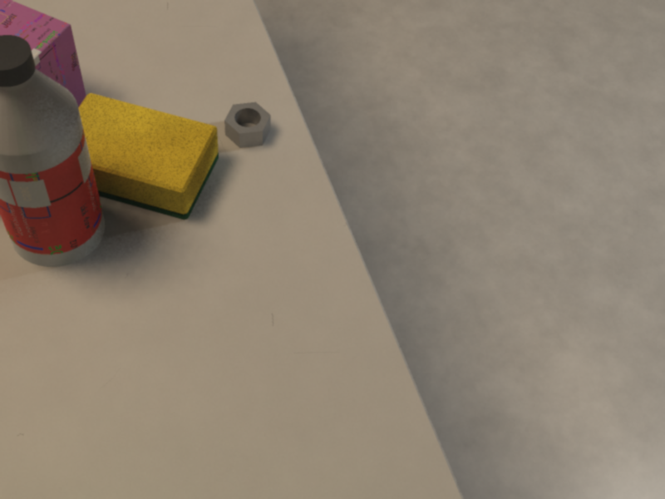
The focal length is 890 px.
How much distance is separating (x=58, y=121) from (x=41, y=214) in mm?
72

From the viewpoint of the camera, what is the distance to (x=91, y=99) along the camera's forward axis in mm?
681

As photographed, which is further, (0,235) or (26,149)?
(0,235)

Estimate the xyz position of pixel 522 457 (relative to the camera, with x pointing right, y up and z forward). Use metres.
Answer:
(0.270, -0.294, 1.264)

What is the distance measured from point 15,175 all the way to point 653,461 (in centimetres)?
103.6

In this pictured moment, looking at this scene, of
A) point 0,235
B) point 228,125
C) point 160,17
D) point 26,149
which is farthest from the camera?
point 160,17

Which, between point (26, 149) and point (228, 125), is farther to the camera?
point (228, 125)

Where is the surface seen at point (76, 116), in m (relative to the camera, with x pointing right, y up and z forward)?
(-0.160, 0.083, 0.556)

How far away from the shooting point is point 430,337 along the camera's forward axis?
53.92 inches

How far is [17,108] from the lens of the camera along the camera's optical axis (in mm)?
526

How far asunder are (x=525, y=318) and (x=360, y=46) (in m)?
0.66

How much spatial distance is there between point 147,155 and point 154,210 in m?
0.04

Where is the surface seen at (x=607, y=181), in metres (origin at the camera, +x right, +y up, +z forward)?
(0.488, 0.120, 1.581)

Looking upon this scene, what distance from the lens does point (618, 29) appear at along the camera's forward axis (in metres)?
1.83

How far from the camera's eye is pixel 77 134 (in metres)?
0.56

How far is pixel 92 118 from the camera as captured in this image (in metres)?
0.67

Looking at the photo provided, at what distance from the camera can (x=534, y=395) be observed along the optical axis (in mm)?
1323

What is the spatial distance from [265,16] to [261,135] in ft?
3.75

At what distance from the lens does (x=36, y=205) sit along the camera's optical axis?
57.5 centimetres

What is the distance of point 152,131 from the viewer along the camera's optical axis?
0.67 metres

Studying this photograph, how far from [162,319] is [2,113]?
0.17 meters

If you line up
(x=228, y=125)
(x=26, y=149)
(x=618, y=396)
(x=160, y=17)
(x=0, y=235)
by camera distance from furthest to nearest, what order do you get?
(x=618, y=396) > (x=160, y=17) > (x=228, y=125) > (x=0, y=235) > (x=26, y=149)

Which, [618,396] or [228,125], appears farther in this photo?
[618,396]
